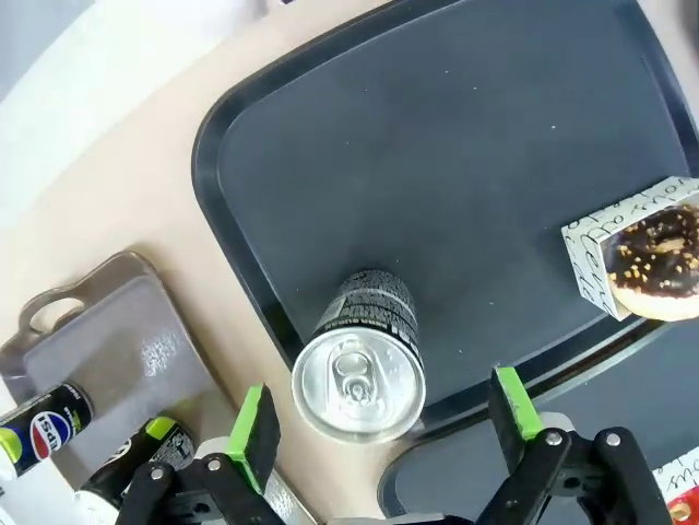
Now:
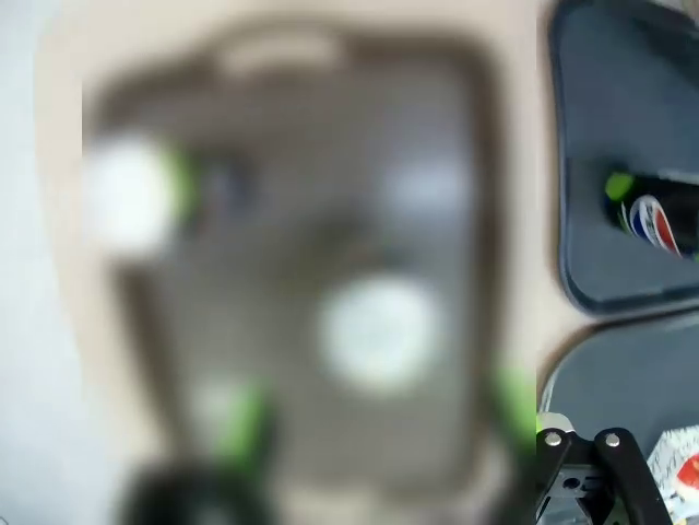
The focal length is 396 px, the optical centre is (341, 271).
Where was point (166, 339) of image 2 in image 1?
hidden
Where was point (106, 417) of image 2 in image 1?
out of view
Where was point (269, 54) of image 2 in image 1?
[18, 299]
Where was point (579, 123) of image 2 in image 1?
[271, 209]
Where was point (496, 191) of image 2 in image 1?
[213, 336]
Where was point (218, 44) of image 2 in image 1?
out of view
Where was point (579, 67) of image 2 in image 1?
[242, 140]
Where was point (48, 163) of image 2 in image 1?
out of view
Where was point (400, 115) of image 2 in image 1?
[103, 309]
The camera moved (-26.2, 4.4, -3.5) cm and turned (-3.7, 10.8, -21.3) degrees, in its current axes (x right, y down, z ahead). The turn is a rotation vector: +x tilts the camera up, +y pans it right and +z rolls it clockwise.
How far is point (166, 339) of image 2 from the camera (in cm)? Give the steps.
In image 1: hidden, so can't triangulate
Estimated depth ≈ 29.2 cm
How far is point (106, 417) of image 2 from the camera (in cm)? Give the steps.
In image 1: out of view, so can't triangulate
Estimated depth ≈ 31.5 cm
